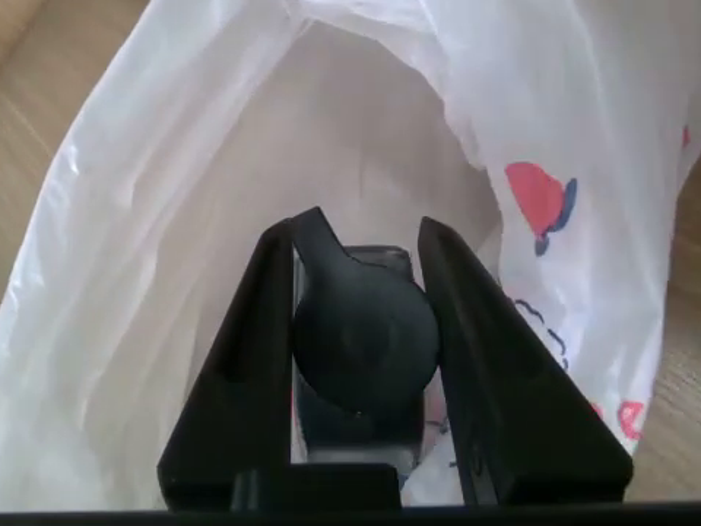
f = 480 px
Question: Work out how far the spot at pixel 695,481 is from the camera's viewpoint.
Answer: 18.5 cm.

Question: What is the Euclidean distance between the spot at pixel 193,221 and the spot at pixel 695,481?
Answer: They're about 23.4 cm apart.

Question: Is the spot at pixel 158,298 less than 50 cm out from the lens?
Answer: Yep.

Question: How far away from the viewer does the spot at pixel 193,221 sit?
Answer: 23.2 cm from the camera.

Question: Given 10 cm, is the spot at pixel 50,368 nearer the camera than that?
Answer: Nope.

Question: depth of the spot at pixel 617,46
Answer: The spot at pixel 617,46 sits about 11.2 cm away.

